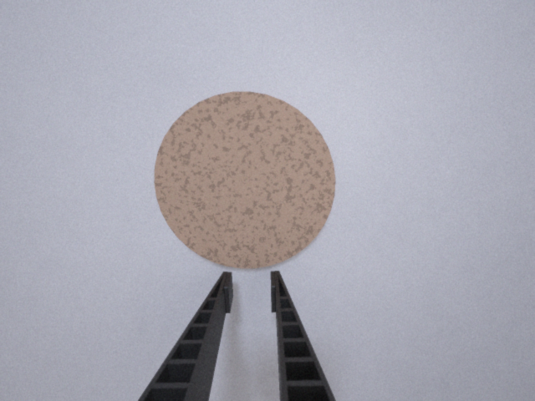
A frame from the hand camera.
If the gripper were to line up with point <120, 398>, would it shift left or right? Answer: left
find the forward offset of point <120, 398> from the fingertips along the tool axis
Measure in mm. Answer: 17
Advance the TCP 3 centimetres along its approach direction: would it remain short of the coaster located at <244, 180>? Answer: nope
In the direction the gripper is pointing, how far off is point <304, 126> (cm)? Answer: 1.1
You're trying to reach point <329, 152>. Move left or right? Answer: right
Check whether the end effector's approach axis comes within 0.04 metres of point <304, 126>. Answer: nope
